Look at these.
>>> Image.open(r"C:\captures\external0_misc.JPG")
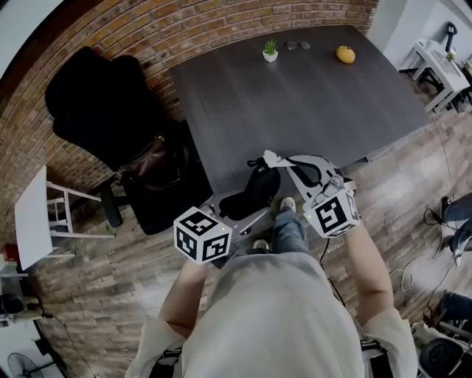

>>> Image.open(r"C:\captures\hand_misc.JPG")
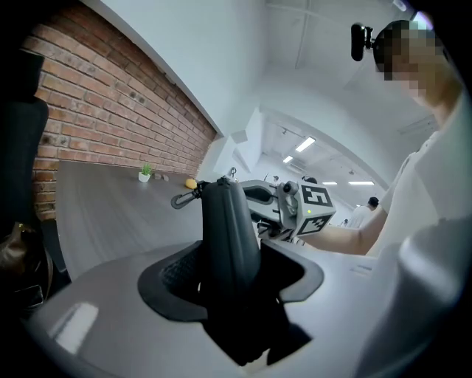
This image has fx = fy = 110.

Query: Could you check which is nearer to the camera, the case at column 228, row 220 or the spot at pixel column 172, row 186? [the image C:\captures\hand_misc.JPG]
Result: The case at column 228, row 220.
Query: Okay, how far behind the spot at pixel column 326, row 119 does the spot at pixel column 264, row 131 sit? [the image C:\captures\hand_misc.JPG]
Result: 2.918 meters.
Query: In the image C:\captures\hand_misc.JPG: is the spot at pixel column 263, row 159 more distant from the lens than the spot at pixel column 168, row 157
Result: Yes.
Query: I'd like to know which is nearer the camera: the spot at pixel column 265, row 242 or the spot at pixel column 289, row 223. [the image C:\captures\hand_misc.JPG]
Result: The spot at pixel column 265, row 242.
